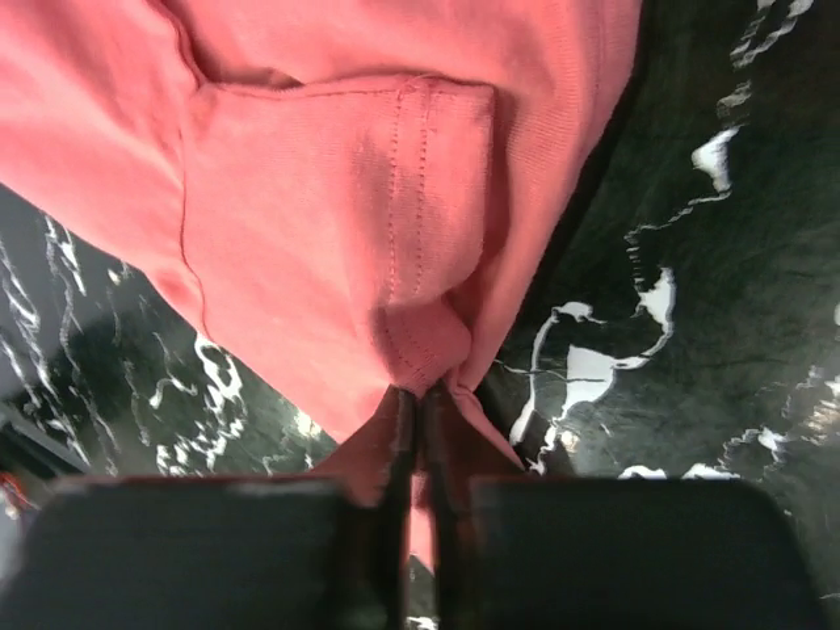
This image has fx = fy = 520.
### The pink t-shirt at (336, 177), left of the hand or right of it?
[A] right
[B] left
B

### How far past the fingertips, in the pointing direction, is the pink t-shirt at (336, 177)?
0.021m

